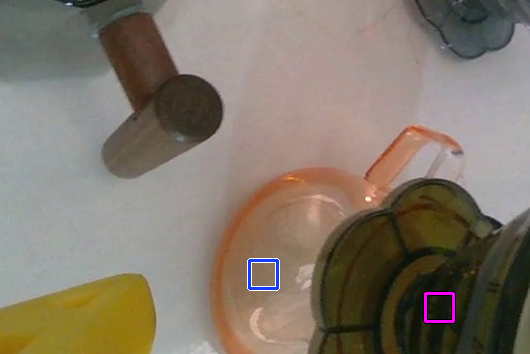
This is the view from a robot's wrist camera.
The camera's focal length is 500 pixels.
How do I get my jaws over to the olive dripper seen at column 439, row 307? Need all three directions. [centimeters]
right: 2.5, down: 3.2 and forward: 2.8

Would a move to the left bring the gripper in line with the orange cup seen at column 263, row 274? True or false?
true

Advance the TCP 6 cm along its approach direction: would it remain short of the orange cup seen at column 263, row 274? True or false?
true

